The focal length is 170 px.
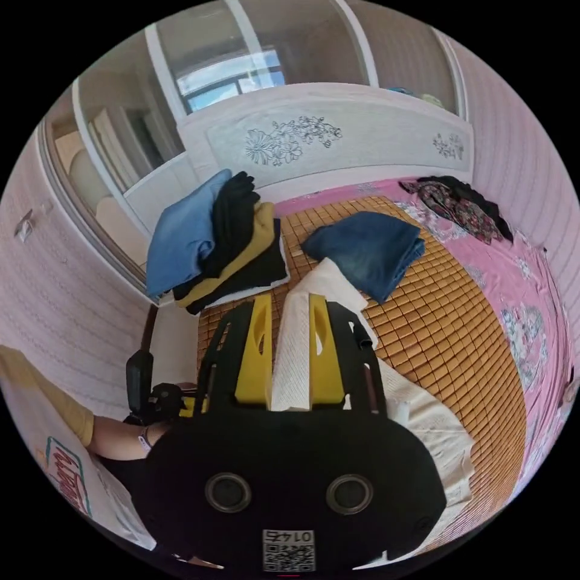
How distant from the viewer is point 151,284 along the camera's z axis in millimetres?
287

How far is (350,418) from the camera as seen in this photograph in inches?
1.82
